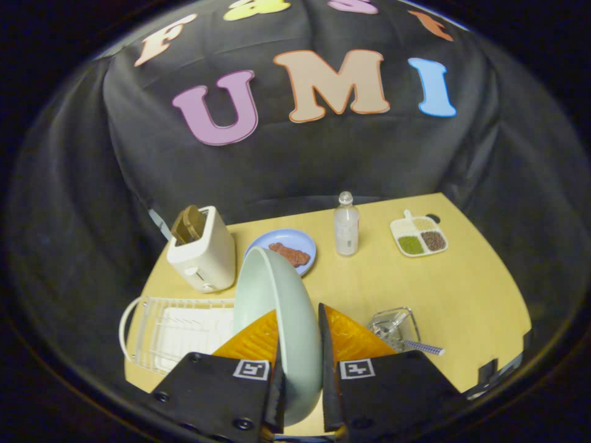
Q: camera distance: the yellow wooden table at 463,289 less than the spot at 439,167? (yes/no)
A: yes
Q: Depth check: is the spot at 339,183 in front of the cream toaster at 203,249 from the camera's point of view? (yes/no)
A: no
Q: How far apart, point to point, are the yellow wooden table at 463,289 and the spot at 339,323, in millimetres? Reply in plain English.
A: Measured point to point, the yellow wooden table at 463,289 and the spot at 339,323 are 460 mm apart.
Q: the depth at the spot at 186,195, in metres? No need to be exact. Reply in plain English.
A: The distance from the camera to the spot at 186,195 is 0.80 m.
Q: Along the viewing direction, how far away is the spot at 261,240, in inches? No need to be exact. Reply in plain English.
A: Relative to the camera, the spot at 261,240 sits at a depth of 24 in.
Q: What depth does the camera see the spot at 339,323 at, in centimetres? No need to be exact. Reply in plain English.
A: The distance between the lens and the spot at 339,323 is 11 cm.
